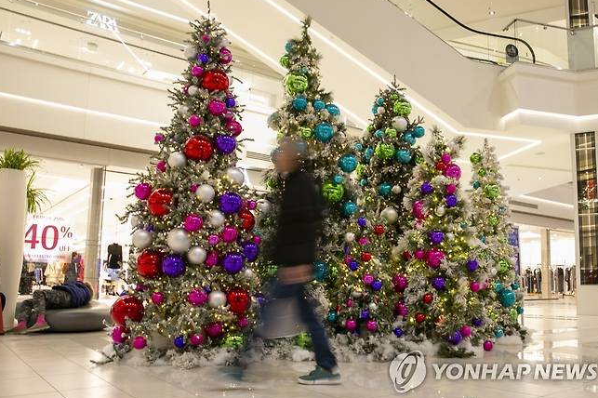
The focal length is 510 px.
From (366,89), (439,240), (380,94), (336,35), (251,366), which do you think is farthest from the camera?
(366,89)

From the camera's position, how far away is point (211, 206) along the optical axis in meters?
4.75

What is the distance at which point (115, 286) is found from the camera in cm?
1426

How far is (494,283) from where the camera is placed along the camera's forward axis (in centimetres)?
651

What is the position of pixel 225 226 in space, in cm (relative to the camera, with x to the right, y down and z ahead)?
(-68, 25, 476)

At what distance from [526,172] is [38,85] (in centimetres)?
1315

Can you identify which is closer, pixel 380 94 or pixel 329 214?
pixel 329 214

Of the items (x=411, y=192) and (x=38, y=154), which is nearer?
(x=411, y=192)

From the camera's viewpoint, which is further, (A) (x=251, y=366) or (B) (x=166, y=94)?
(B) (x=166, y=94)

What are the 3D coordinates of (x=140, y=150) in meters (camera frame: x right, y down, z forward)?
(-3.50, -1.08, 11.37)

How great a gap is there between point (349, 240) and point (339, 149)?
102 centimetres

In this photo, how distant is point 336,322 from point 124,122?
7523 mm

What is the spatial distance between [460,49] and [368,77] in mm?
2496

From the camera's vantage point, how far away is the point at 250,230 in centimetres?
497

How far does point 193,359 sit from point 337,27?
5900mm

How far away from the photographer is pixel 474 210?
640 cm

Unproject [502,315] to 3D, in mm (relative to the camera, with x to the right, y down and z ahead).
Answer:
(2618, 1500, 6597)

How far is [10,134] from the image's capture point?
9.97 metres

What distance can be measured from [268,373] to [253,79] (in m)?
9.25

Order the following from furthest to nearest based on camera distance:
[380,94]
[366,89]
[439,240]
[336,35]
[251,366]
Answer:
1. [366,89]
2. [336,35]
3. [380,94]
4. [439,240]
5. [251,366]

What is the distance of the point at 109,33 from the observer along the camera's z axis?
35.3 feet

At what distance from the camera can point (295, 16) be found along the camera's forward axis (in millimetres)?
8081

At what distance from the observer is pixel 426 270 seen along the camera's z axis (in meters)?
5.22
